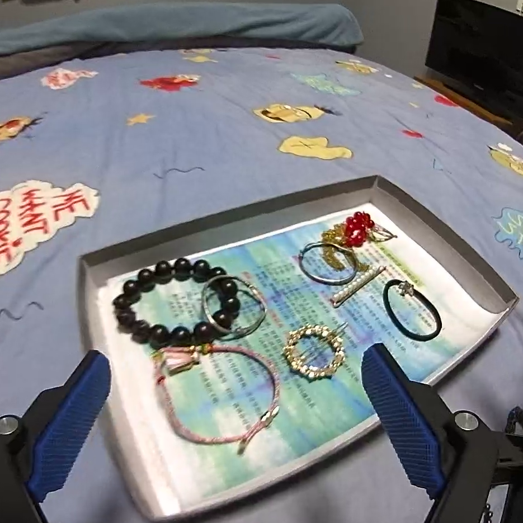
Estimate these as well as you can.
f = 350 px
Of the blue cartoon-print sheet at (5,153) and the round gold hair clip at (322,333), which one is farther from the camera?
The more distant is the blue cartoon-print sheet.
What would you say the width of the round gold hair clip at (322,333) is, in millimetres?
My estimate is 41 mm.
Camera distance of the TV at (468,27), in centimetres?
I'd estimate 104.8 cm.
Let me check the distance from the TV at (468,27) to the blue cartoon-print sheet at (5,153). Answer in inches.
~71.0 in
